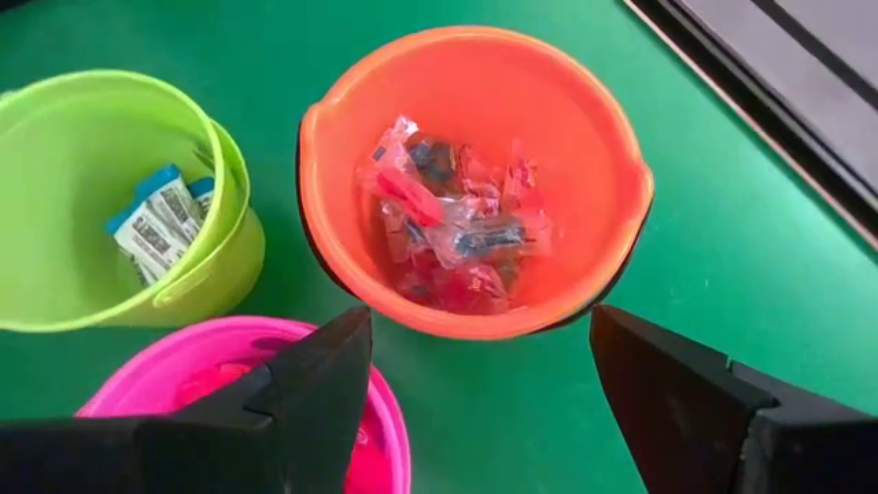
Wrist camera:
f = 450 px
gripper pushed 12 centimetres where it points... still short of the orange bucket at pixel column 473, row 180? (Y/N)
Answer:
Y
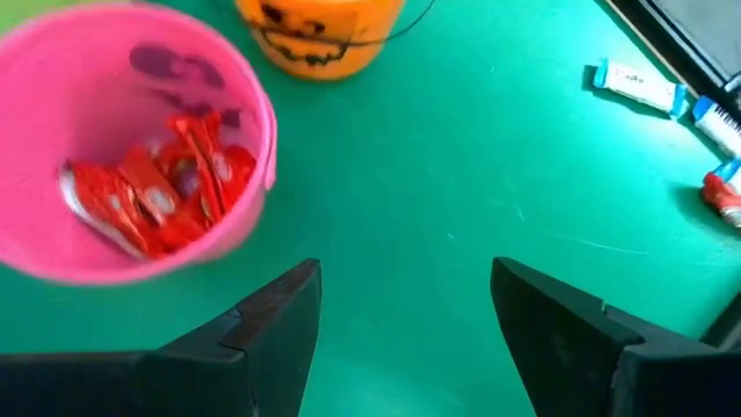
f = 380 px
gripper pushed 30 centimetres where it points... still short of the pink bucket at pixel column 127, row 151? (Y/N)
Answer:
N
